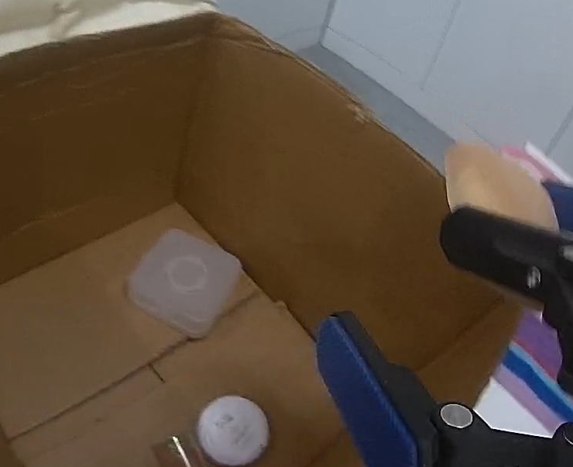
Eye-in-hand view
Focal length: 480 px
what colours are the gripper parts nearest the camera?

mostly black and blue

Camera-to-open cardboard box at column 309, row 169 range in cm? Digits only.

35.0

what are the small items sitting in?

they're sitting on the bottom of an open brown cardboard box.

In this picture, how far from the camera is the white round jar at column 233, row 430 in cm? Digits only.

34.0

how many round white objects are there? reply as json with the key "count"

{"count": 1}

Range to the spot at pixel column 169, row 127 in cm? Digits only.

39.8

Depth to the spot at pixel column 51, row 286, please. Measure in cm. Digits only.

37.6

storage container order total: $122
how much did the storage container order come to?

the order came to $122.

